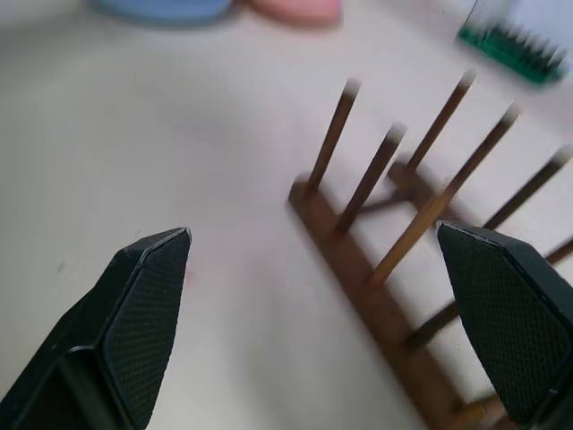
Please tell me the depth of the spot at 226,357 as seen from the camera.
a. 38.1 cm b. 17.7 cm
b
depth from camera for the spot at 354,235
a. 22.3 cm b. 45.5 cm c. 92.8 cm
a
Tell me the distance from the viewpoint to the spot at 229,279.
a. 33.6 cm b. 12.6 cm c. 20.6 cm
c
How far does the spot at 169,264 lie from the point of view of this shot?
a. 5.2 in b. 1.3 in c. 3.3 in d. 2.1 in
c
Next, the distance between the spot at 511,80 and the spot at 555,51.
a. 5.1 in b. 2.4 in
a
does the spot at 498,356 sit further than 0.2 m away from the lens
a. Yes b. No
b
